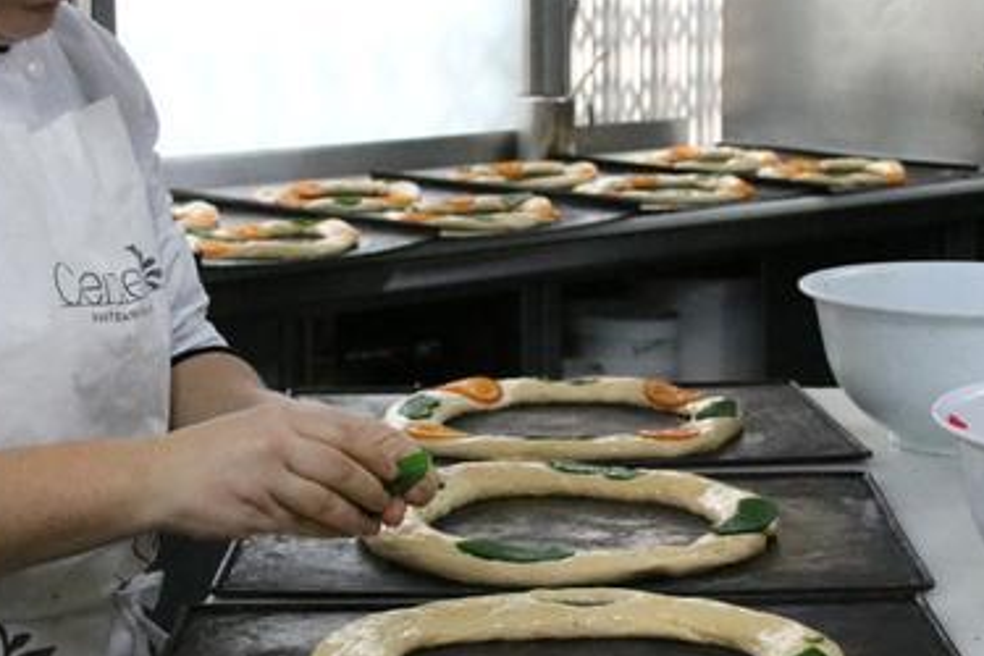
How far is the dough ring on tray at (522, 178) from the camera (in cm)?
432.0
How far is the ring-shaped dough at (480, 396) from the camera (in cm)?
215.2
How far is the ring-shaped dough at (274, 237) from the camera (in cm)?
332.2
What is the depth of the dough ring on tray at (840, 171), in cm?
441.4
